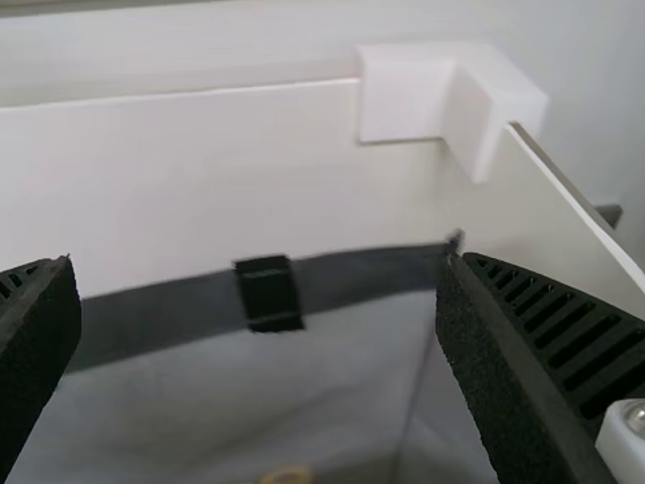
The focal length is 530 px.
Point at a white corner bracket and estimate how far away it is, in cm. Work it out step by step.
Position in the image: (457, 92)
Endpoints: (363, 71), (537, 134)
Size in the image = √((537 - 363)² + (134 - 71)²) = 185 px
Physical size ≈ 12.1 cm
Depth = focal length × physical size / size in the image = 530 × 12.1 / 185 = 34.7 cm
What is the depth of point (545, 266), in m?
0.28
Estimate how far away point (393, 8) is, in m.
0.52
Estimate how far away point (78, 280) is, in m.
0.47
